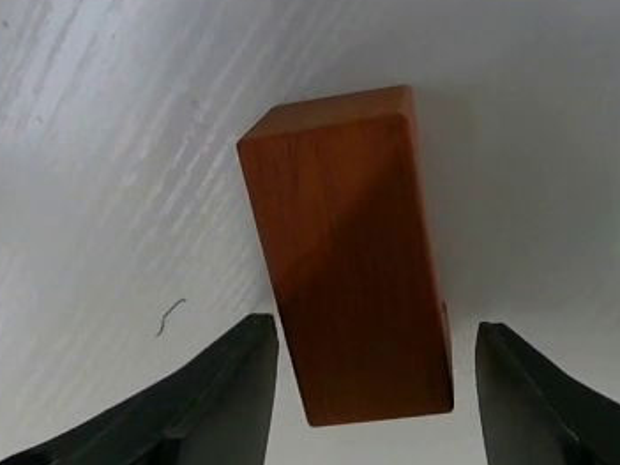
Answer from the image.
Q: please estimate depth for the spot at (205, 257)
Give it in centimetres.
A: ~16.0 centimetres
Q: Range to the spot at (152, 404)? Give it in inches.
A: ~3.9 inches
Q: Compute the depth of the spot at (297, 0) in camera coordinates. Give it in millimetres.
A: ~135 millimetres
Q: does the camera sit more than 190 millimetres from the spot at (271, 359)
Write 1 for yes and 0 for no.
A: 0
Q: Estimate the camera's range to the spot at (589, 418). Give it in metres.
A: ~0.086 metres
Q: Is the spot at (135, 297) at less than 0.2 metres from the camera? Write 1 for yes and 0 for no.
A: 1
